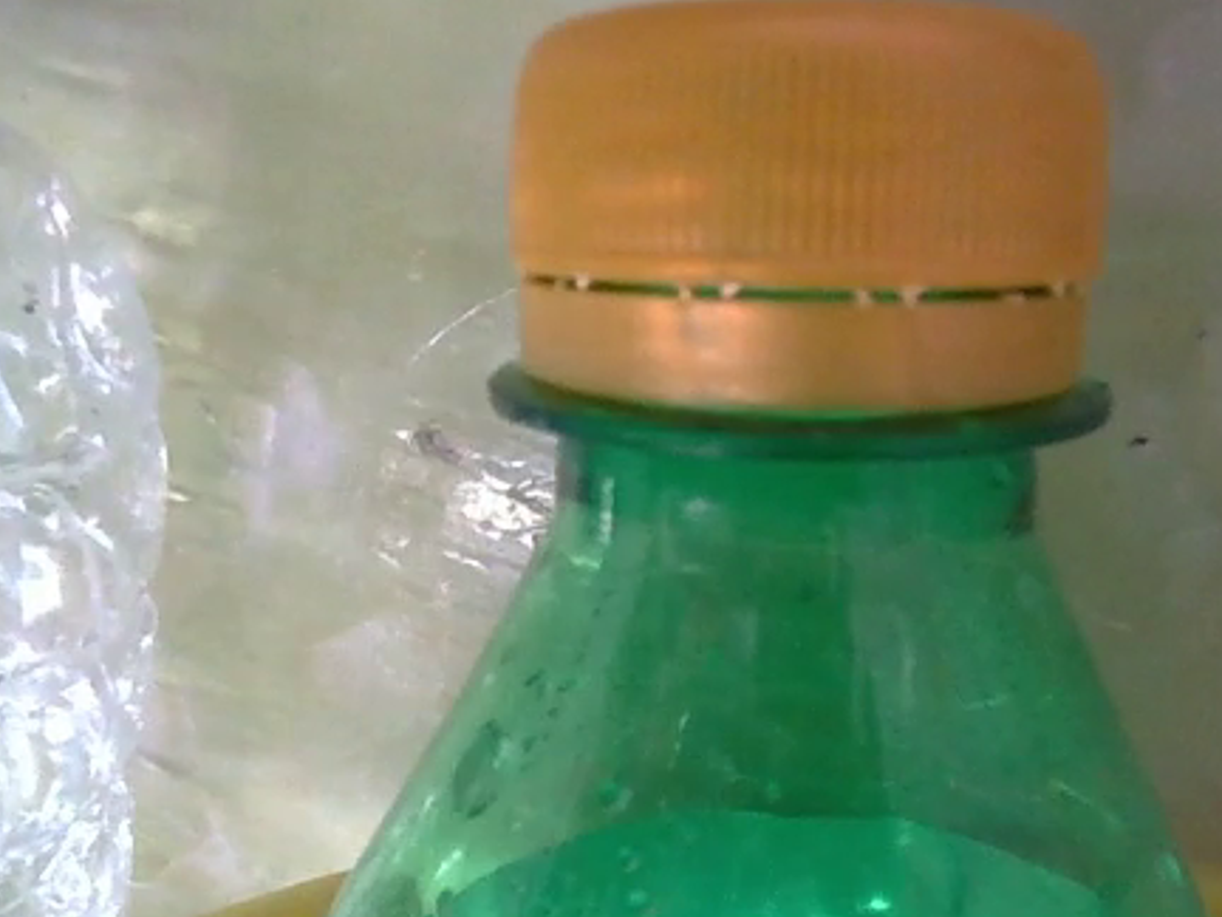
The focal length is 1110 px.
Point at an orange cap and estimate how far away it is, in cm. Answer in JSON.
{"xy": [790, 202], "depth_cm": 6.1}
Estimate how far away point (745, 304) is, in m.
0.06
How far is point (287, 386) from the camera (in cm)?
10.6
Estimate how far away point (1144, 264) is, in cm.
8.0
